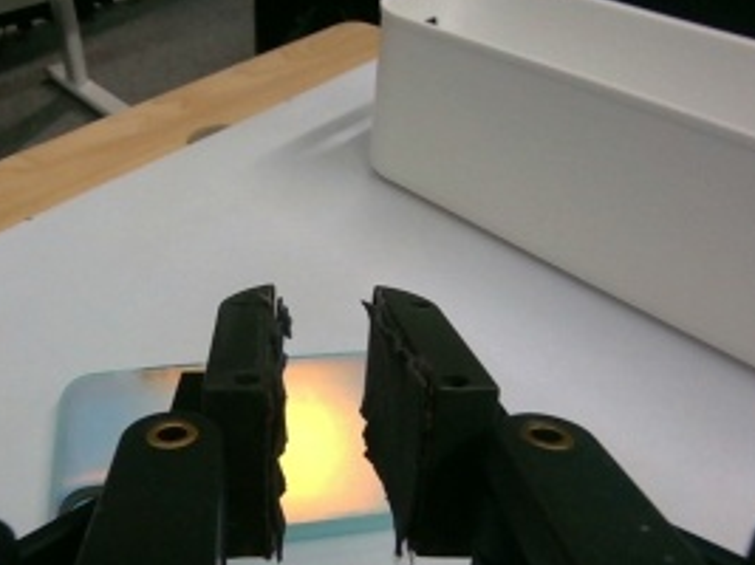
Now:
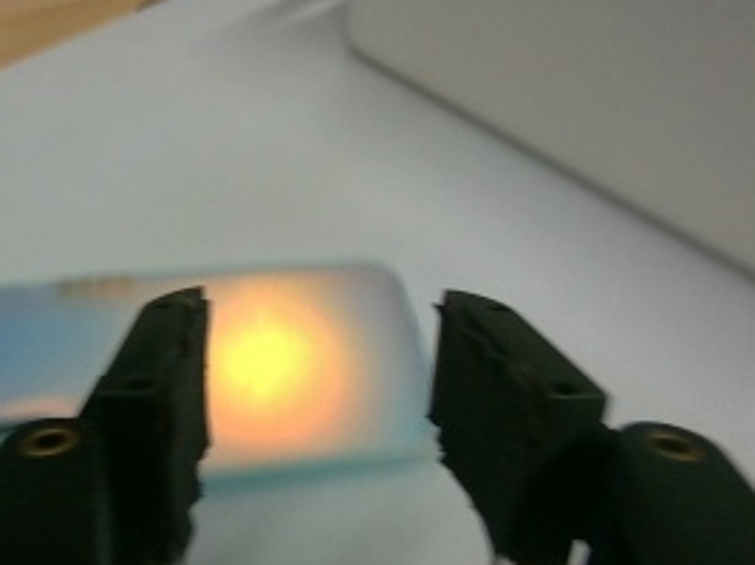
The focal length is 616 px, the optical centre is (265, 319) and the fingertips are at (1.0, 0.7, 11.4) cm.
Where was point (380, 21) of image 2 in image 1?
[396, 144]
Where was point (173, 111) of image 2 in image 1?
[225, 227]
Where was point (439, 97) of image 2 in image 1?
[450, 210]
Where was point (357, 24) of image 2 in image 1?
[377, 148]
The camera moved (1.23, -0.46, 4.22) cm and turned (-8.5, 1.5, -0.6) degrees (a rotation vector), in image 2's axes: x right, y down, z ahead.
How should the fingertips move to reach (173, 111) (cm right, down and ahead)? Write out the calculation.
Same point in image 1: (225, 227)
Lens distortion: small
Corrected for the turn = (225, 227) rotated by (8.5, -1.5, 0.6) degrees = (209, 130)
Shift in x = 209 - 173 = 36 px
Pixels from centre = 209 - 265 = -56 px
Depth = (focal length · move right - pixels from centre · move ahead) / shift = (616 · 1.23 - (-56) · 4.22) / 36 = (757.68 - (-236.32)) / 36 = 994 / 36 = 27.6 cm
Right of the camera = (x - centre x) · depth / focal length = (173 - 265) · 27.6 / 616 = -4.1 cm
Down from the camera = (y - centre y) · depth / focal length = (111 - 319) · 27.6 / 616 = -9.3 cm
Offset = (right, down, depth) - fingertips = (-4.1, -9.3, 27.6) - (1.0, 0.7, 11.4) = (-5.1, -10.0, 16.2) cm
Between the fingers? no
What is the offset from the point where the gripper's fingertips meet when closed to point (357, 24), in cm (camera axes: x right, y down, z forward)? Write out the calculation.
Same point in image 1: (377, 148)
Lens distortion: small, but the parallax is too slight for a reliable depth
Depth by eye ≈ 28.7 cm
Right of the camera ≈ 4.3 cm
Down from the camera ≈ -13.9 cm
Offset = (right, down, depth) - fingertips = (4.3, -13.9, 28.7) - (1.0, 0.7, 11.4) = (3.3, -14.6, 17.3) cm
Between the fingers? no
